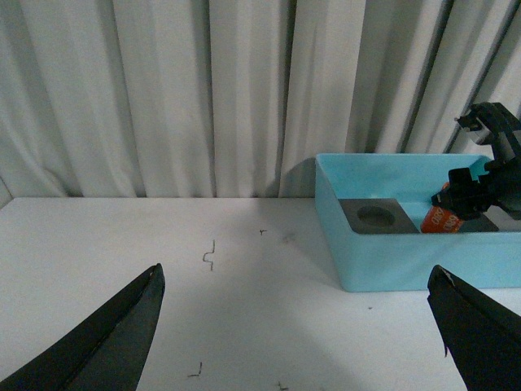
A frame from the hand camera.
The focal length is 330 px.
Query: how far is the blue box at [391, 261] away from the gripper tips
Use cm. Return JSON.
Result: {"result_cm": 33.6}
